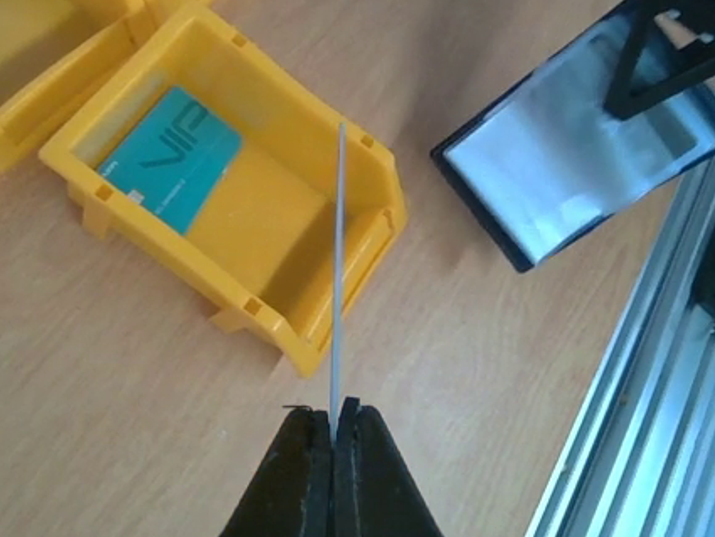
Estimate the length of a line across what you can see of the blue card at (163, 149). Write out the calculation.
True span ≈ 5.8 cm
Edge pixels: (136, 128), (213, 187)
Apparent span = √((213 − 136)² + (187 − 128)²) = 97 px
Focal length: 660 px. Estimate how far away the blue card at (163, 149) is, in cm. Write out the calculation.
Distance from the camera = focal length × true span ÷ apparent span = 660 × 5.8 ÷ 97 = 39.5 cm
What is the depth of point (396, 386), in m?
0.42
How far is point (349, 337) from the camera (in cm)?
41.4
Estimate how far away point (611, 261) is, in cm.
50.5
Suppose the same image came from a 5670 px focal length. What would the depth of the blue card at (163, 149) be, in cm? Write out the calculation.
Distance from the camera = focal length × true span ÷ apparent span = 5670 × 5.8 ÷ 97 = 339.0 cm
